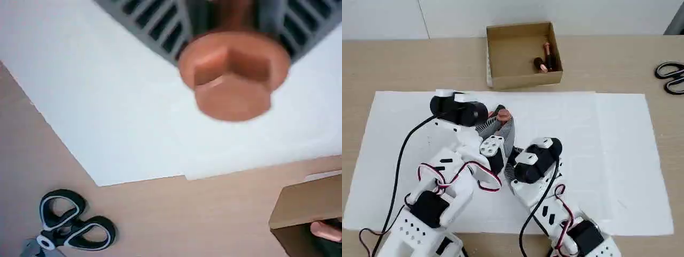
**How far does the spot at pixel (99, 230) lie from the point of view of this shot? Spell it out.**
two hundred forty-one millimetres

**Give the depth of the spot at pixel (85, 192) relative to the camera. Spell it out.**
two hundred forty-six millimetres

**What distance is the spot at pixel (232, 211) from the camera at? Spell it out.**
two hundred forty-nine millimetres

